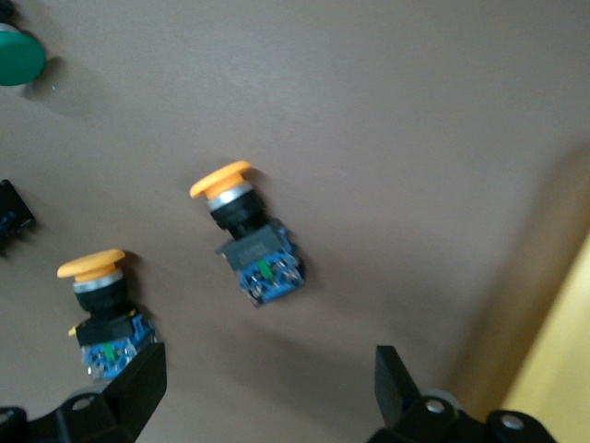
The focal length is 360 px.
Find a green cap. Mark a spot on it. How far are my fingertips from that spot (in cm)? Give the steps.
Where the fingertips would meet: pixel (273, 353), depth: about 16.4 cm
Green cap: pixel (21, 51), depth: about 21.0 cm
Ahead = object depth - fingertip depth = 21.0 - 16.4 = 4.6 cm
Right of the fingertips: about -15.3 cm
Down from the fingertips: about -16.2 cm
Total distance = sqrt(ahead^2 + right^2 + down^2) = sqrt(4.6^2 + (-15.3)^2 + (-16.2)^2) = 22.8 cm
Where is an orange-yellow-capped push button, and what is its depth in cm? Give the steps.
Position in the image: (93, 267)
Opposite edges: (88, 255), (95, 279)
Size in the image = sqrt((95 - 88)^2 + (279 - 255)^2) = 25 px
True size: about 1.6 cm
Distance from the camera = focal length * true size / size in the image = 360 * 1.6 / 25 = 23.0 cm
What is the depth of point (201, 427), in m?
0.252
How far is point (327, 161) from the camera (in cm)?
22.0
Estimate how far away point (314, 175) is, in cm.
22.2
